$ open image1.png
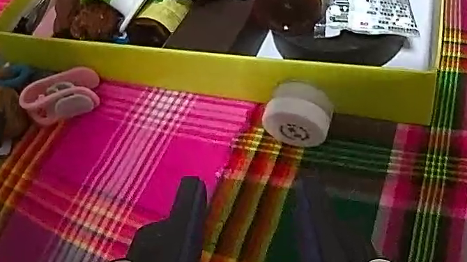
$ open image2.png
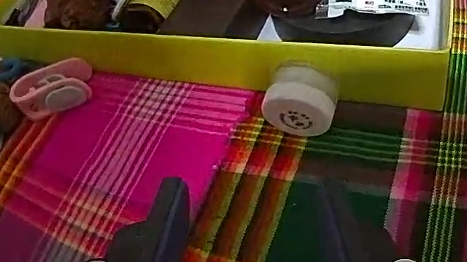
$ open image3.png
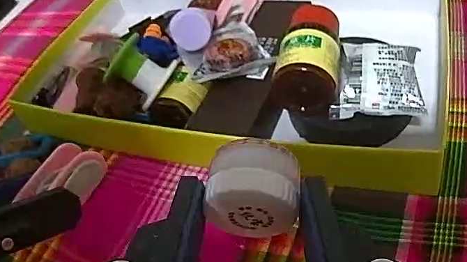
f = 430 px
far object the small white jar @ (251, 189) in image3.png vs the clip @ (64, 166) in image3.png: The clip.
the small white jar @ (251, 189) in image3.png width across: 0.026 metres.
